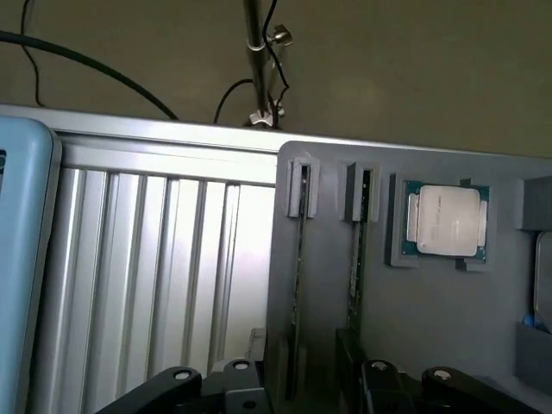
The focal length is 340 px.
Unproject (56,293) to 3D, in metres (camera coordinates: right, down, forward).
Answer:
(-0.144, 0.054, 0.221)

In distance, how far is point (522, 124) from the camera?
111.8cm

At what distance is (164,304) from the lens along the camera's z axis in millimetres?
226

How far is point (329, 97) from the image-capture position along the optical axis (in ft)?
3.632

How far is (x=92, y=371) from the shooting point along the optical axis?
0.725 ft

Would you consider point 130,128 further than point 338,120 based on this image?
No

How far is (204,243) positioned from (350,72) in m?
1.049

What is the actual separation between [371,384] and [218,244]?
0.484 ft

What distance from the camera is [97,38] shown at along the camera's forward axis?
43.15 inches

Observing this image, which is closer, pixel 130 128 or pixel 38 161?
pixel 38 161

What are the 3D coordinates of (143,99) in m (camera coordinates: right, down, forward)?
(-0.424, -0.359, 1.087)

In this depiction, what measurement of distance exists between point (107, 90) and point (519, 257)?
3.917 ft

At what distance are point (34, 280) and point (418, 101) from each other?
1.177 meters

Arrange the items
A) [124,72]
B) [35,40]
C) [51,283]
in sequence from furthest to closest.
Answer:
[124,72]
[35,40]
[51,283]

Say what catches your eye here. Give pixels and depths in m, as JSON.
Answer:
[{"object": "ram", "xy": [297, 259], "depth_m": 0.217}, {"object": "ribbed metal tabletop", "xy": [154, 268], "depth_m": 0.225}]

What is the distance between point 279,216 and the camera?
21.9cm

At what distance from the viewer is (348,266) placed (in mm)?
217

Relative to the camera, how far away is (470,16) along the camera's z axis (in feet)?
3.724
